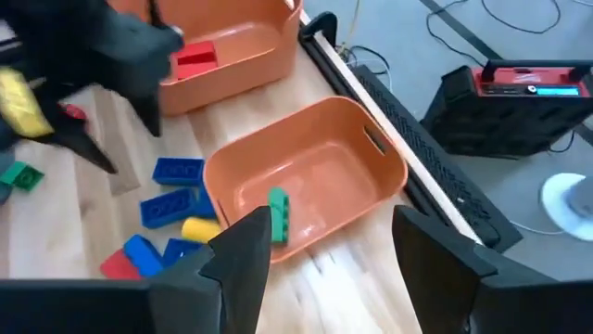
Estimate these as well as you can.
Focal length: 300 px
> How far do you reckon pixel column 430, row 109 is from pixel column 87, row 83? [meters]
My estimate is 1.272 m.
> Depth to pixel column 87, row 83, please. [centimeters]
About 23.0 cm.
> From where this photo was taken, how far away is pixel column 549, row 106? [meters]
Pixel column 549, row 106 sits about 1.048 m away.
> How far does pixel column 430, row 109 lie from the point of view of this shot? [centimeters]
It's about 126.5 cm away.
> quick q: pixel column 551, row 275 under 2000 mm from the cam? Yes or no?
Yes.
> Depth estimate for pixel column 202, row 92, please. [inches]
Pixel column 202, row 92 sits about 17.2 in away.
